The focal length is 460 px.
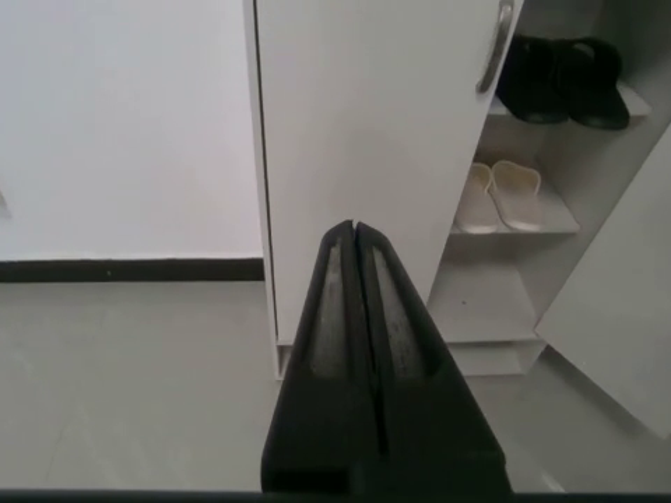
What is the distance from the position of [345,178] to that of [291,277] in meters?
0.17

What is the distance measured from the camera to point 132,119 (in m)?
0.72

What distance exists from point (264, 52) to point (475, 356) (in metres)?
0.69

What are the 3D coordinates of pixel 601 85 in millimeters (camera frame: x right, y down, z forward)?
(319, -199, 567)

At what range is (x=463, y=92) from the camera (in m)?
0.45

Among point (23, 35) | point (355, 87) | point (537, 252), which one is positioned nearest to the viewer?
point (355, 87)

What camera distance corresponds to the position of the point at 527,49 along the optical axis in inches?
23.59

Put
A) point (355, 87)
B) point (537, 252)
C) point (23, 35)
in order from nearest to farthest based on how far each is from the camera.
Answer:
point (355, 87), point (23, 35), point (537, 252)

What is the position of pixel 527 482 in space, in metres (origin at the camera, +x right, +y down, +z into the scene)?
(0.309, 0.373, 0.750)

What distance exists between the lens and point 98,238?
35.11 inches

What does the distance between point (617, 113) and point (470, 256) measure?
16.54 inches

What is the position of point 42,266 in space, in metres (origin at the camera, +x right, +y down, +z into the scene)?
(-0.606, 0.030, 0.926)

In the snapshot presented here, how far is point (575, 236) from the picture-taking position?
0.71m

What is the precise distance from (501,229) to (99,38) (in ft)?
2.08

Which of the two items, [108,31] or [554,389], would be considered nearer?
[108,31]

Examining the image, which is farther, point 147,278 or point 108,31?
point 147,278

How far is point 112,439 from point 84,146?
49.5 cm

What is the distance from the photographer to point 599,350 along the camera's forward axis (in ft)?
2.32

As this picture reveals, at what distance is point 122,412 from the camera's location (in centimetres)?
78.9

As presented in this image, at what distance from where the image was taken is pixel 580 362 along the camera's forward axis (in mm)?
745

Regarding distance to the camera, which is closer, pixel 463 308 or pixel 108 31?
pixel 108 31

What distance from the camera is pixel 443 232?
0.59 metres

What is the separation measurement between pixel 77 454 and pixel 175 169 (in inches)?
19.81
